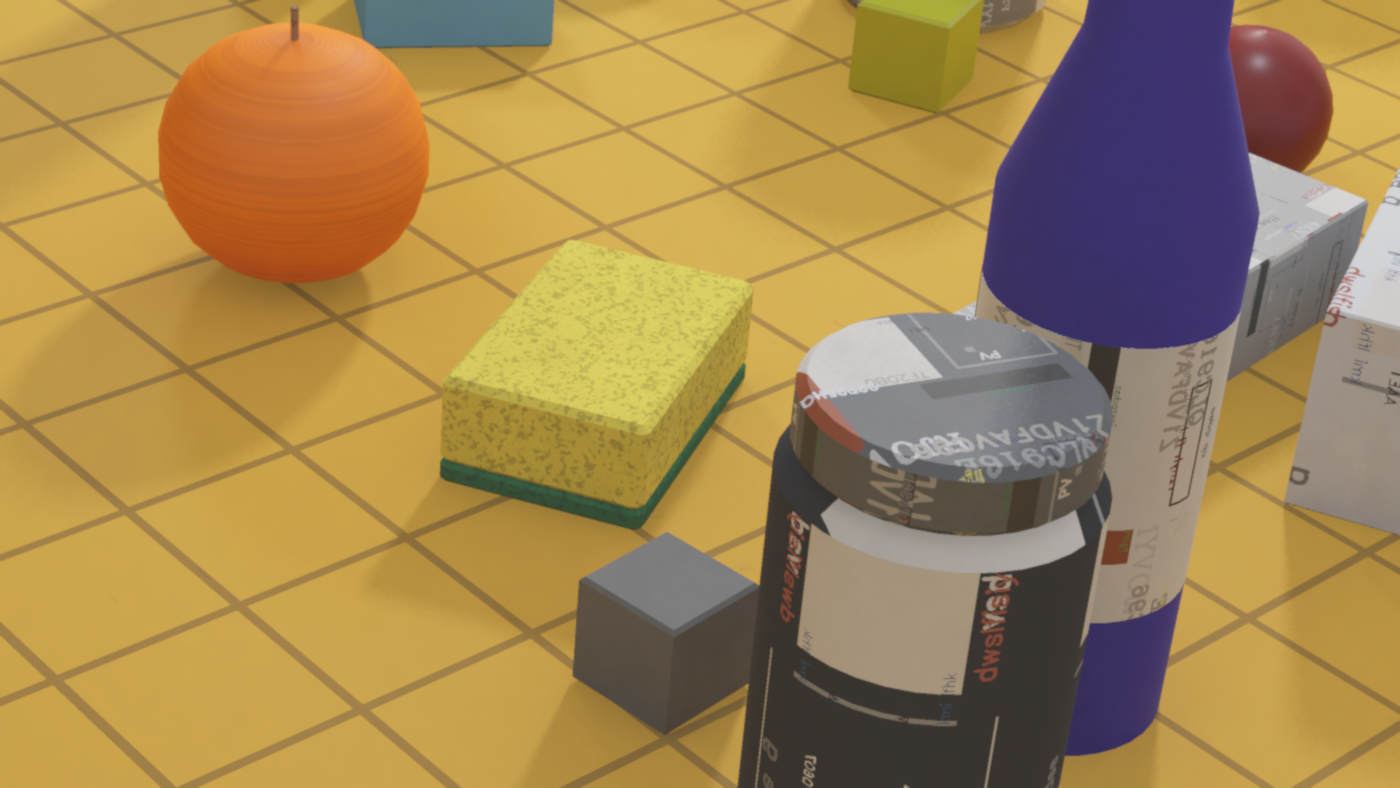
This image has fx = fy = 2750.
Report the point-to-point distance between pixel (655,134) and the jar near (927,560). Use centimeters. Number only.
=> 46.6
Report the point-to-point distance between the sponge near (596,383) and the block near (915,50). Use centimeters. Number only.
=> 28.1
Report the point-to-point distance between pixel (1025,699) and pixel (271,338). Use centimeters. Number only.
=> 35.1
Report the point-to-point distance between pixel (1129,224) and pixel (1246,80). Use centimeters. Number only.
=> 33.2
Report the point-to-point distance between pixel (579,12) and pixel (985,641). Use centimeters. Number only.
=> 56.4
